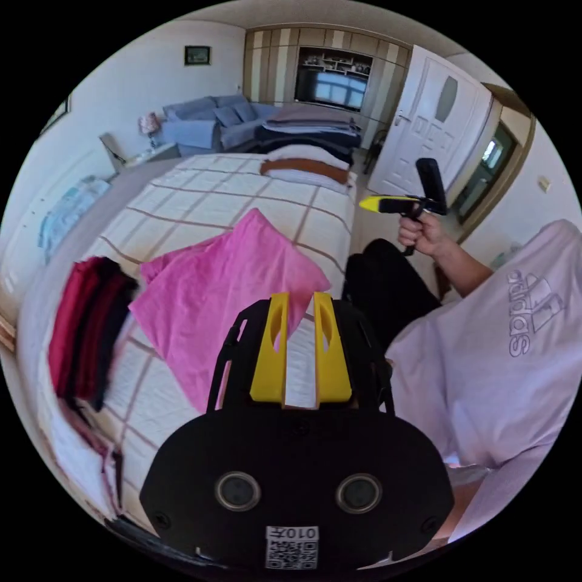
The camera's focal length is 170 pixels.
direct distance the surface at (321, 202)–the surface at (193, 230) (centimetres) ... 44.1
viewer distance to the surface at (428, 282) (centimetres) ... 133.0
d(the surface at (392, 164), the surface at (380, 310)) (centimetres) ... 218.3
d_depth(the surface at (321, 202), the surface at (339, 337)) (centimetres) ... 46.4
